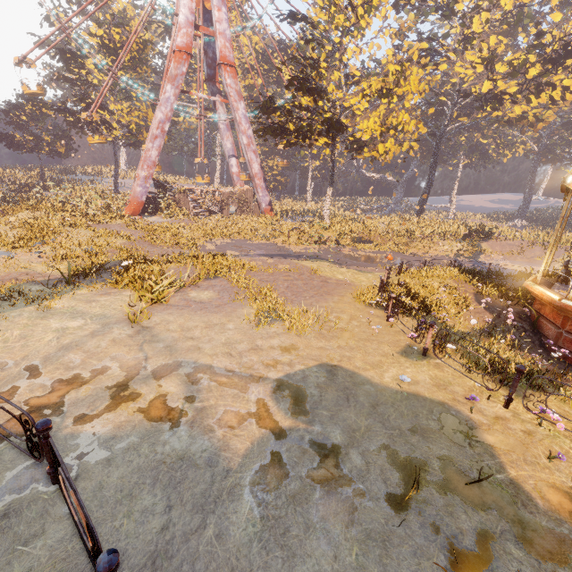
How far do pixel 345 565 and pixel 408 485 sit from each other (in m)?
1.47

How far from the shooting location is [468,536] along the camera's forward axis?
352 cm

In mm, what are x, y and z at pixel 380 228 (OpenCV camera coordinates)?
(10401, -6359, 31547)

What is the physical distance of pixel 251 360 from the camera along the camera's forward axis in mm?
6699

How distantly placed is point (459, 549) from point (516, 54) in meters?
39.9

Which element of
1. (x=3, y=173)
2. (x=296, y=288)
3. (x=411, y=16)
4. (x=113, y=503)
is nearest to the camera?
(x=113, y=503)

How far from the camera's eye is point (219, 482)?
12.9ft

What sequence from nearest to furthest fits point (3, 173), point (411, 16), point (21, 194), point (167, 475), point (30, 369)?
point (167, 475) → point (30, 369) → point (411, 16) → point (21, 194) → point (3, 173)

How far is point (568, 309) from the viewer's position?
823cm

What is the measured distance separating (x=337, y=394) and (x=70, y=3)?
8613 cm

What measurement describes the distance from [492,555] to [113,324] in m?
8.41

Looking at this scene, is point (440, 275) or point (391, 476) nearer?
point (391, 476)

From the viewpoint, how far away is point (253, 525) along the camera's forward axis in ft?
11.4

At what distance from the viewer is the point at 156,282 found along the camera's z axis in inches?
351

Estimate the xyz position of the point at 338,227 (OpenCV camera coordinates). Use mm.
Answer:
(5022, -5623, 27469)

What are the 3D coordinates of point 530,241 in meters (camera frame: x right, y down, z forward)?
(21.51, -3.89, 25.17)

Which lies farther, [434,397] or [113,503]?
[434,397]

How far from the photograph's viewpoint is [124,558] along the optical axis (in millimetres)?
3057

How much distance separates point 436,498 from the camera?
156 inches

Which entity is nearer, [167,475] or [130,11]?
[167,475]

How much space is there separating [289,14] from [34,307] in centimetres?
2633

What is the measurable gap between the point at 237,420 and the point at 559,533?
4606 millimetres

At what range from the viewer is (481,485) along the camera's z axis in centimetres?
418
